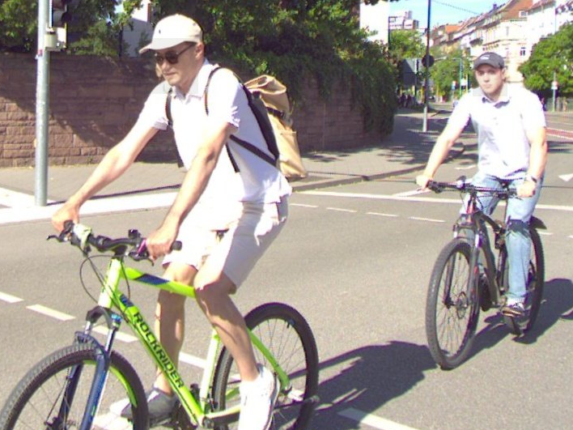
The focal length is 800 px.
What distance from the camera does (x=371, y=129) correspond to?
90.3 ft

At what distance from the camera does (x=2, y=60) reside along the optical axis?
15585mm

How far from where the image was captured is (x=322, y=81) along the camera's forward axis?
23703 mm

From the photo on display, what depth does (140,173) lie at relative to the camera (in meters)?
3.17

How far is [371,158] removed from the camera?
863 inches

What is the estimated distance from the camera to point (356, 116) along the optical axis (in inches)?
1034
